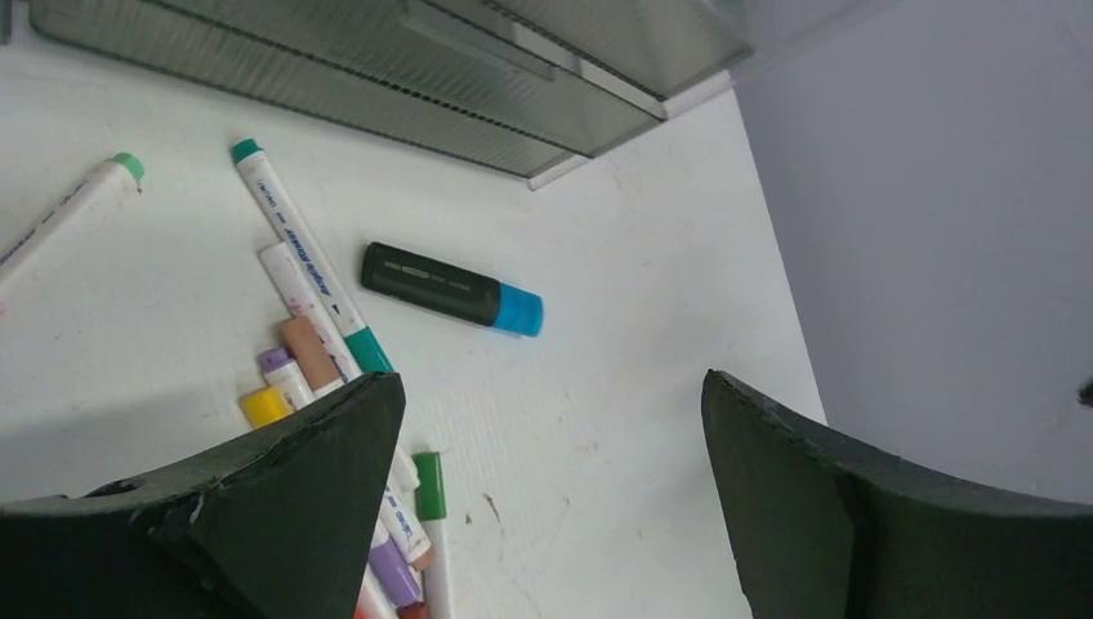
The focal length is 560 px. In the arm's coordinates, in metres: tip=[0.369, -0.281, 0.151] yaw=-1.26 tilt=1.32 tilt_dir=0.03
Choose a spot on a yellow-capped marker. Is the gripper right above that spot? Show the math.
Yellow-capped marker: at (263, 405)
Going straight down, the gripper lands at: (321, 424)
Gap right in the picture ≈ -0.027 m
Gap up in the picture ≈ 0.003 m
Picture right, in the arm's axes = (cos(yaw), sin(yaw)) = (cos(-1.26), sin(-1.26)) = (0.306, -0.952)
Picture up, in the arm's axes = (-sin(yaw), cos(yaw)) = (0.952, 0.306)
Move = gap right · picture right + gap up · picture up = -0.027 · (0.306, -0.952) + 0.003 · (0.952, 0.306) = (-0.005, 0.027) m
Goal = tip + move = (0.369, -0.281) + (-0.005, 0.027) = (0.364, -0.254) m
Length of the move = √((-0.005)² + 0.027²) = 0.027 m
Lined up (within 0.02 m)? 0.027 ≥ 0.02, so no
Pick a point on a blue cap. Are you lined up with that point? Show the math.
Blue cap: at (517, 319)
Going straight down, the gripper lands at: (321, 424)
Gap right in the picture ≈ 0.092 m
Gap up in the picture ≈ 0.065 m
Picture right, in the arm's axes = (cos(yaw), sin(yaw)) = (cos(-1.26), sin(-1.26)) = (0.306, -0.952)
Picture up, in the arm's axes = (-sin(yaw), cos(yaw)) = (0.952, 0.306)
Move = gap right · picture right + gap up · picture up = 0.092 · (0.306, -0.952) + 0.065 · (0.952, 0.306) = (0.090, -0.068) m
Goal = tip + move = (0.369, -0.281) + (0.090, -0.068) = (0.459, -0.349) m
Length of the move = √(0.090² + (-0.068)²) = 0.113 m
Lined up (within 0.02 m)? 0.113 ≥ 0.02, so no
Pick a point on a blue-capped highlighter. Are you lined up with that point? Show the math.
Blue-capped highlighter: at (404, 276)
Going straight down, the gripper lands at: (321, 424)
Gap right in the picture ≈ 0.024 m
Gap up in the picture ≈ 0.070 m
Picture right, in the arm's axes = (cos(yaw), sin(yaw)) = (cos(-1.26), sin(-1.26)) = (0.306, -0.952)
Picture up, in the arm's axes = (-sin(yaw), cos(yaw)) = (0.952, 0.306)
Move = gap right · picture right + gap up · picture up = 0.024 · (0.306, -0.952) + 0.070 · (0.952, 0.306) = (0.074, -0.001) m
Goal = tip + move = (0.369, -0.281) + (0.074, -0.001) = (0.443, -0.282) m
Length of the move = √(0.074² + (-0.001)²) = 0.074 m
Lined up (within 0.02 m)? 0.074 ≥ 0.02, so no
